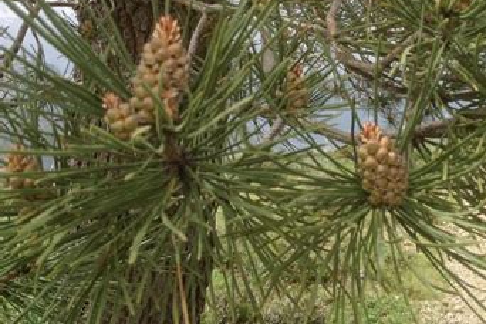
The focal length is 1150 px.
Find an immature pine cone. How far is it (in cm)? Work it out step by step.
Pixel: (159, 71)
Edges: (148, 122), (172, 19)
Span in the image = sqrt((172 - 148)^2 + (122 - 19)^2) = 106 px
True span: about 6.0 cm
Depth = focal length * true span / span in the image = 1150 * 6.0 / 106 = 65.1 cm
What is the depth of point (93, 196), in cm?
67.1
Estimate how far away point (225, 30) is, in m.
0.68
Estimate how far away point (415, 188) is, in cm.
71.7
